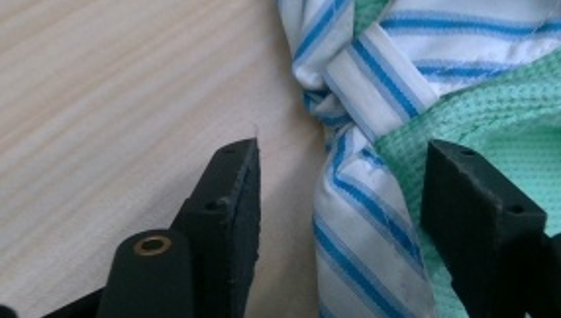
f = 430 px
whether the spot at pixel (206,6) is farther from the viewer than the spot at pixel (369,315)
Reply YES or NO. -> YES
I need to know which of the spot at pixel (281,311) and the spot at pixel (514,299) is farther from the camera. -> spot at pixel (281,311)
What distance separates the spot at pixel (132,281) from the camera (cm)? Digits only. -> 6.2
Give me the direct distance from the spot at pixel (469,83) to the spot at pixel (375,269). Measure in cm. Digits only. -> 4.6
